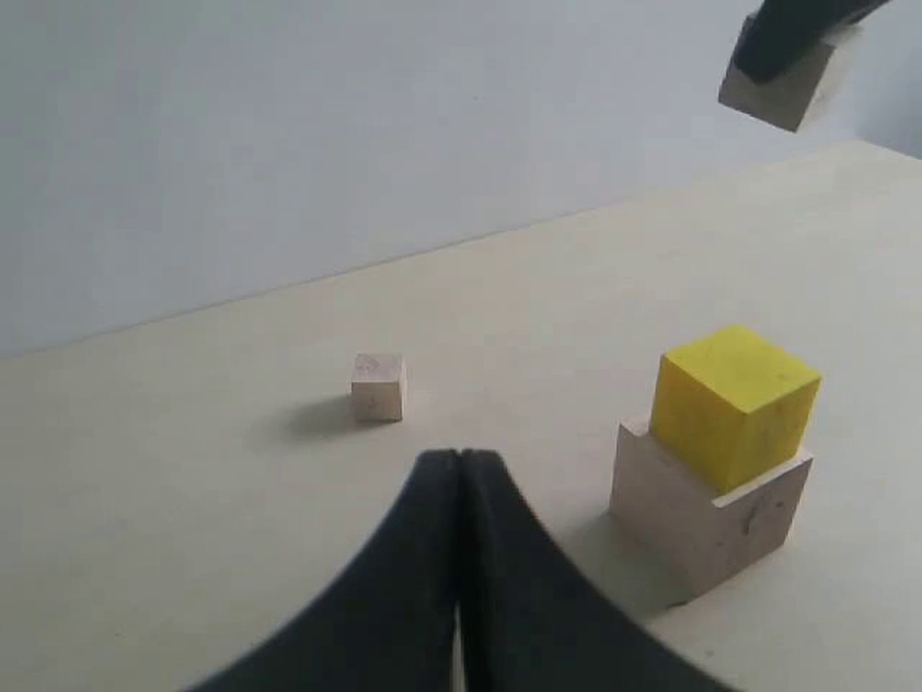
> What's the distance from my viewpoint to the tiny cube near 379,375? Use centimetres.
55.8
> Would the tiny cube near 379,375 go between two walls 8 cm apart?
yes
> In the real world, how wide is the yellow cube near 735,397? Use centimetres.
8.9
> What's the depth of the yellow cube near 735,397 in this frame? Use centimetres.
37.3
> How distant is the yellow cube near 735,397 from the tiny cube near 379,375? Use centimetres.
27.8
